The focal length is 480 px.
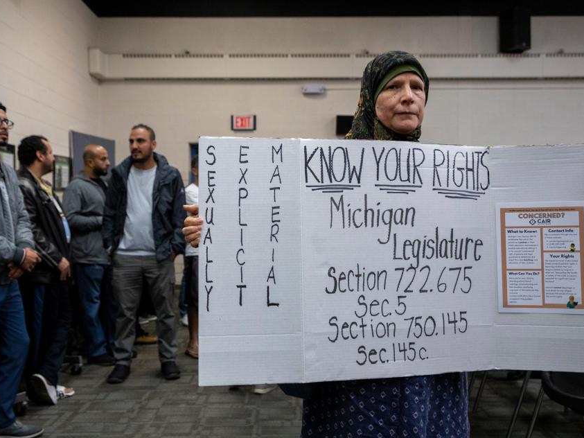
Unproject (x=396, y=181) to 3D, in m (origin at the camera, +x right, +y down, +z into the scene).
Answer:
(0.24, -0.08, 1.11)

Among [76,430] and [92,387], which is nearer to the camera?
[76,430]

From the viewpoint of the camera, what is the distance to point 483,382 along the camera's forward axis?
2.82 meters

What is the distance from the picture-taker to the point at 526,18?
658 centimetres

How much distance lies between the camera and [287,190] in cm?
106

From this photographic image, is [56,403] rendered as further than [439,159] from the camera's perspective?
Yes

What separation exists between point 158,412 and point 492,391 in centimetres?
212

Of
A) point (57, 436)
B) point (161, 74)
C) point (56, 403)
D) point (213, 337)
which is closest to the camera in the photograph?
point (213, 337)

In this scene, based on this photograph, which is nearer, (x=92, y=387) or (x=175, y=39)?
(x=92, y=387)

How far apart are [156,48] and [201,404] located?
17.7 feet

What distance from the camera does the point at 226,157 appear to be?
1.05 meters

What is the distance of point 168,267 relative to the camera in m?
3.38

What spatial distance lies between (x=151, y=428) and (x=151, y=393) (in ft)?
1.84

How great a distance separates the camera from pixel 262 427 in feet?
8.55

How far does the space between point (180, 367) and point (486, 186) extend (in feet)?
10.1

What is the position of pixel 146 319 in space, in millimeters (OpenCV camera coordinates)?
(-1529, 1059, 5078)

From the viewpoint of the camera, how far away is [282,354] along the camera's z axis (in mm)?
1034

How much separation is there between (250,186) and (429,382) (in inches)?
23.5

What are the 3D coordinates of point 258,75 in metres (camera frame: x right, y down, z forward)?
(-0.48, -2.02, 6.80)

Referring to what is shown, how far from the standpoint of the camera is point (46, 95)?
5.24 metres

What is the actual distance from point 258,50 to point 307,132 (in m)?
1.35

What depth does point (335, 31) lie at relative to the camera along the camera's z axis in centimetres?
684

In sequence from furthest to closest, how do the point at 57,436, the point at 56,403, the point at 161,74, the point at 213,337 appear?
the point at 161,74, the point at 56,403, the point at 57,436, the point at 213,337
